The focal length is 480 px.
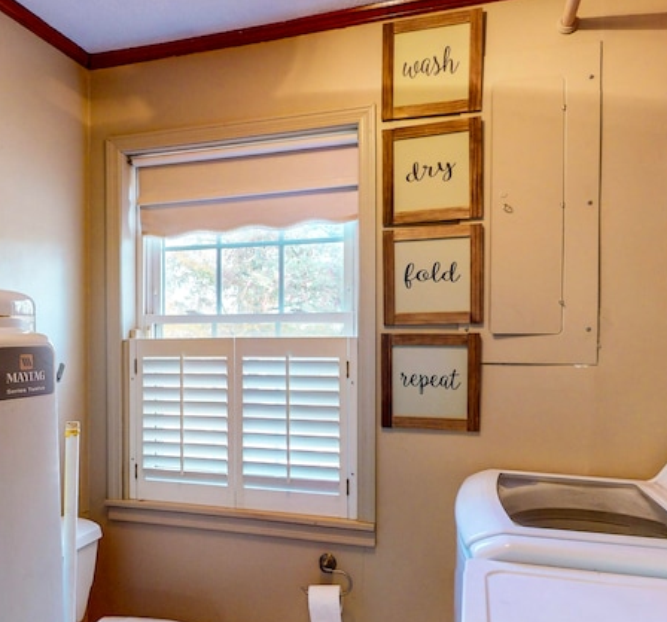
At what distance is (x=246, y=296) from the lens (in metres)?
1.86

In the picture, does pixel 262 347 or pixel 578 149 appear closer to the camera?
pixel 578 149

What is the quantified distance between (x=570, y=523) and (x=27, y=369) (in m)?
1.25

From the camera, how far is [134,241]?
1.99 metres

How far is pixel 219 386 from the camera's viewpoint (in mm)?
1768

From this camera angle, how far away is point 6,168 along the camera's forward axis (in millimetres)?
1694

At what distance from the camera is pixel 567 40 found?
1429mm

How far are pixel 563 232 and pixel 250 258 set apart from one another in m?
1.10

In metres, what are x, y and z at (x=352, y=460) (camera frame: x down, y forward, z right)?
(0.51, 1.60, 0.07)

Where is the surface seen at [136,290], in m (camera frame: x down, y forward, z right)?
(-0.07, 1.98, -0.77)

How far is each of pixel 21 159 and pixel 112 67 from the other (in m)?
0.52

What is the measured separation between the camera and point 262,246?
1848 mm

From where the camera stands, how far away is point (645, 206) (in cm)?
133

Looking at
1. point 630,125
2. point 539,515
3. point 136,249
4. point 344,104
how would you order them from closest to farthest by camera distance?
1. point 539,515
2. point 630,125
3. point 344,104
4. point 136,249

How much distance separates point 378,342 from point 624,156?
0.91 meters

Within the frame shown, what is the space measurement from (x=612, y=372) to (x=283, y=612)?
135 centimetres

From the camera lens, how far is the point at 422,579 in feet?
4.77

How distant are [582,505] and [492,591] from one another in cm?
59

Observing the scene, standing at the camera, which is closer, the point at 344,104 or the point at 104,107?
the point at 344,104

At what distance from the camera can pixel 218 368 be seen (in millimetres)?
1780

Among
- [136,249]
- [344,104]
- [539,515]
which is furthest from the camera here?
[136,249]

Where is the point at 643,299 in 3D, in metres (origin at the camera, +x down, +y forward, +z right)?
(-0.03, 1.31, 0.90)

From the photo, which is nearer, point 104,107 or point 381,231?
point 381,231
